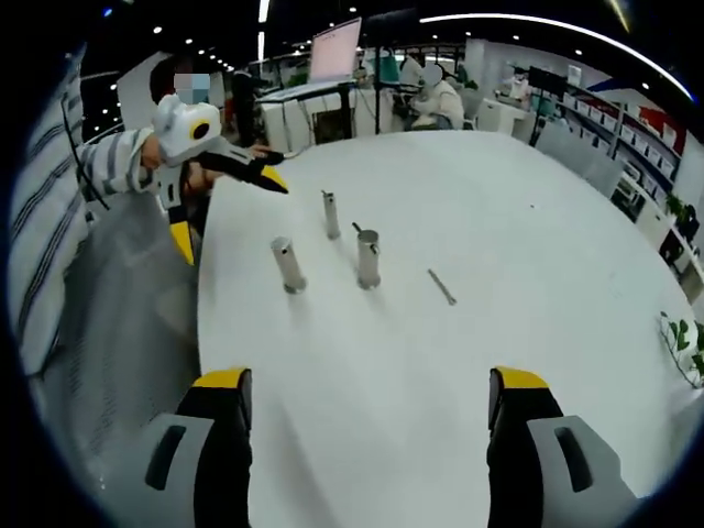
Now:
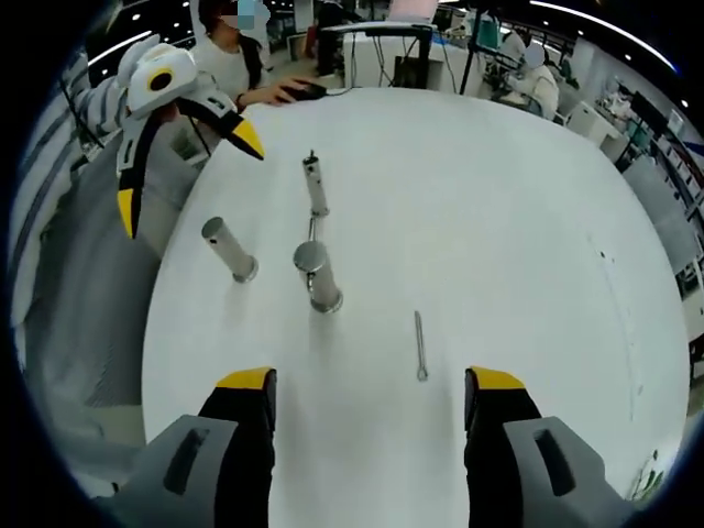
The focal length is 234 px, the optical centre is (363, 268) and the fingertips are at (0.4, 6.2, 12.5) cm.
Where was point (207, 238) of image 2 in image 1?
[277, 249]
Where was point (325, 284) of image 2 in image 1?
[371, 265]
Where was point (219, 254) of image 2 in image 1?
[281, 267]
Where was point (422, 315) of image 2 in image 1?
[435, 271]
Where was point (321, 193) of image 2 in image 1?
[336, 219]
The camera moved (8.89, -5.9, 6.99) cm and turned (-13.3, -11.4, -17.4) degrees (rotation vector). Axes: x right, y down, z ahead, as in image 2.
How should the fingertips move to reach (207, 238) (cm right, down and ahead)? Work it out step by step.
Same point in image 1: (277, 249)
Lens distortion: too large to triangulate
Estimated depth ≈ 13.3 cm
Right of the camera ≈ -10.7 cm
Down from the camera ≈ -2.1 cm
Offset = (right, down, depth) − fingertips = (-10.7, -2.1, 13.3) − (0.4, 6.2, 12.5) = (-11.1, -8.3, 0.8) cm
Would the fingertips close on that exact spot? no
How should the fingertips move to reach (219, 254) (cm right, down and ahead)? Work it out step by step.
Same point in image 1: (281, 267)
Lens distortion: too large to triangulate
Estimated depth ≈ 15.1 cm
Right of the camera ≈ -10.8 cm
Down from the camera ≈ -1.0 cm
Offset = (right, down, depth) − fingertips = (-10.8, -1.0, 15.1) − (0.4, 6.2, 12.5) = (-11.2, -7.2, 2.6) cm
Would the fingertips close on that exact spot? no
